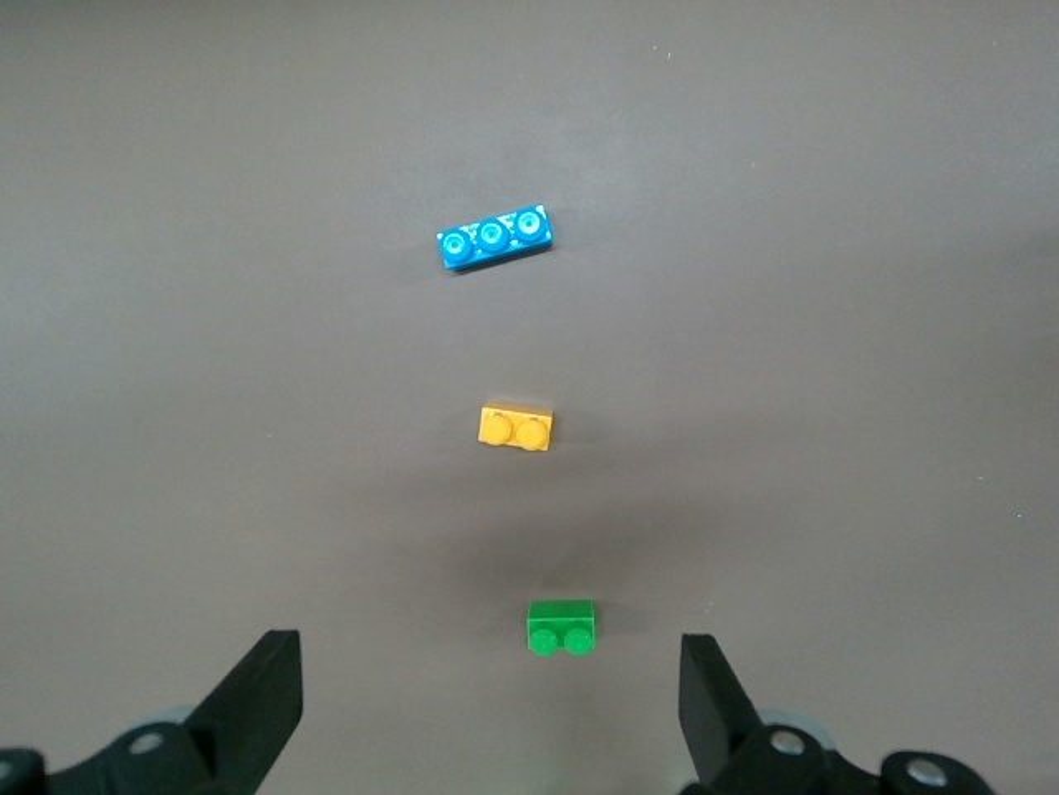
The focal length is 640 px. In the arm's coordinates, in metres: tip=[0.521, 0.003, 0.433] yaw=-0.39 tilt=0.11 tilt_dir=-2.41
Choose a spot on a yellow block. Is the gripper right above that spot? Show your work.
Yellow block: pixel (517, 426)
Going straight down, the gripper lands at: (546, 383)
Gap right in the picture ≈ -0.025 m
Gap up in the picture ≈ -0.031 m
Picture right, in the arm's axes = (cos(yaw), sin(yaw)) = (cos(-0.39), sin(-0.39)) = (0.925, -0.380)
Picture up, in the arm's axes = (-sin(yaw), cos(yaw)) = (0.380, 0.925)
Move = gap right × picture right + gap up × picture up = -0.025 × (0.925, -0.380) + (-0.031) × (0.380, 0.925) = (-0.035, -0.019) m
Goal = tip + move = (0.521, 0.003) + (-0.035, -0.019) = (0.486, -0.016) m
Length of the move = √((-0.035)² + (-0.019)²) = 0.040 m
Lined up (within 0.02 m)? 0.040 ≥ 0.02, so no
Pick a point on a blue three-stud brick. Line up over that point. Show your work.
Blue three-stud brick: pixel (517, 232)
Going straight down, the gripper lands at: (546, 383)
Gap right in the picture ≈ -0.022 m
Gap up in the picture ≈ 0.134 m
Picture right, in the arm's axes = (cos(yaw), sin(yaw)) = (cos(-0.39), sin(-0.39)) = (0.925, -0.380)
Picture up, in the arm's axes = (-sin(yaw), cos(yaw)) = (0.380, 0.925)
Move = gap right × picture right + gap up × picture up = -0.022 × (0.925, -0.380) + 0.134 × (0.380, 0.925) = (0.031, 0.132) m
Goal = tip + move = (0.521, 0.003) + (0.031, 0.132) = (0.552, 0.135) m
Length of the move = √(0.031² + 0.132²) = 0.136 m
Lined up already (within 0.02 m)? 0.136 ≥ 0.02, so no
